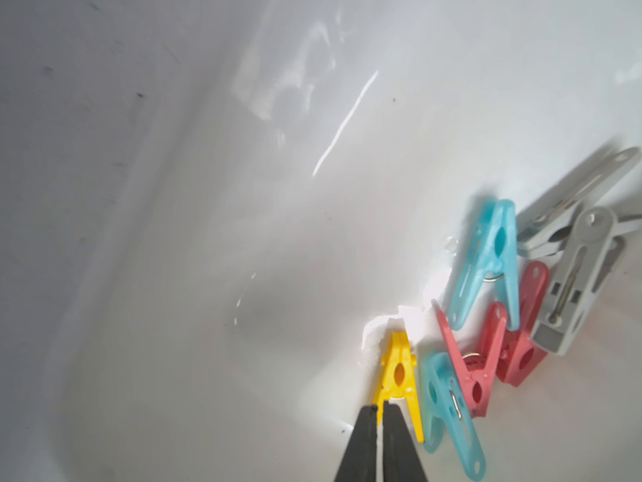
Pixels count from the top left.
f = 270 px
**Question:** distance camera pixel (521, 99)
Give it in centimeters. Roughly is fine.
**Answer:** In camera coordinates, pixel (521, 99) has a depth of 10 cm.

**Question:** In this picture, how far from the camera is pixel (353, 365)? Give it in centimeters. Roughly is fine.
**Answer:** Looking through the camera, pixel (353, 365) is about 14 cm away.

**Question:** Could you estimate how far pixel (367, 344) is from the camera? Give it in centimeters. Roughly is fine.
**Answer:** The z-distance from the camera to pixel (367, 344) is 13 cm.

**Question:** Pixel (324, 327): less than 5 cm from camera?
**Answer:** no

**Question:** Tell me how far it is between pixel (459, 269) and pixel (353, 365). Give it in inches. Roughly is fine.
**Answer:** The direct distance between pixel (459, 269) and pixel (353, 365) works out to 3 in.

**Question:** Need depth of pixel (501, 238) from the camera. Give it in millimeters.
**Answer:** The camera sees pixel (501, 238) at a depth of 106 mm.

